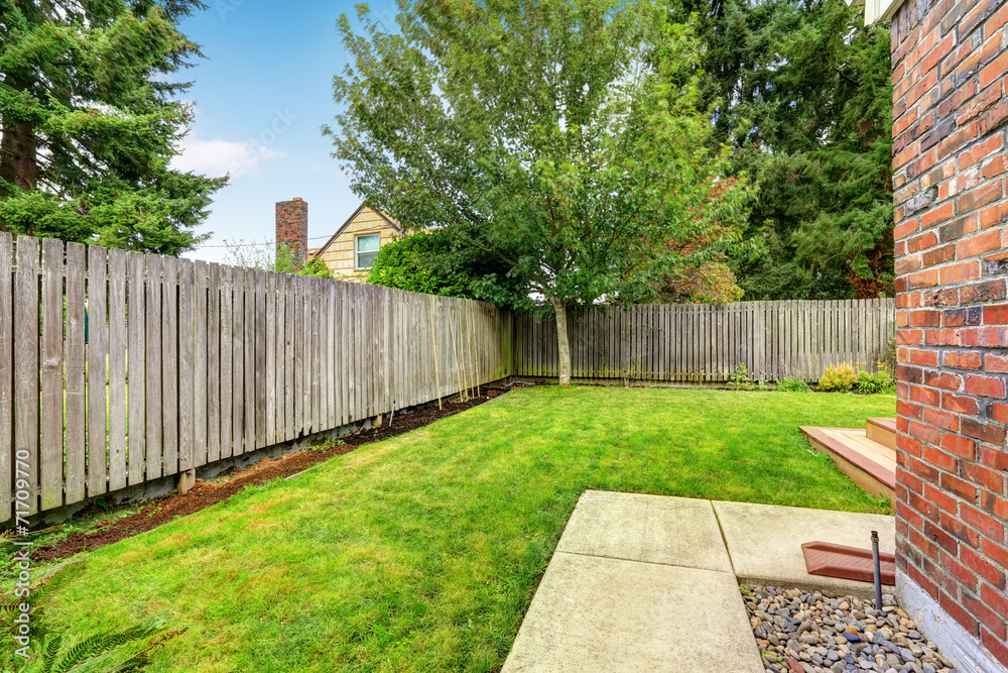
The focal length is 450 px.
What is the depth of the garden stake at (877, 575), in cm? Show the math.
Opposite edges: (874, 530), (879, 610)
Real span ~ 31.9 cm
Span in pixels = sqrt((879 - 874)**2 + (610 - 530)**2) = 80 px
Distance from the camera = focal length * real span / span in pixels = 450 * 31.9 / 80 = 179.4 cm
